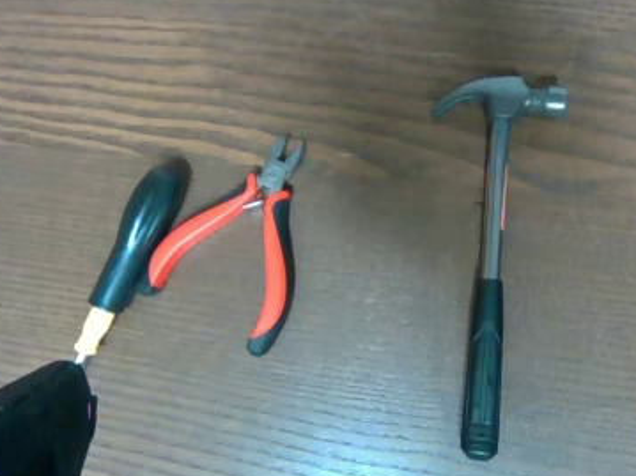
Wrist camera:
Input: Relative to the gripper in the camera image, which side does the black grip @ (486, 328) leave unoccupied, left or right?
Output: left
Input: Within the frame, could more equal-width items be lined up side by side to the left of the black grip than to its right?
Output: yes
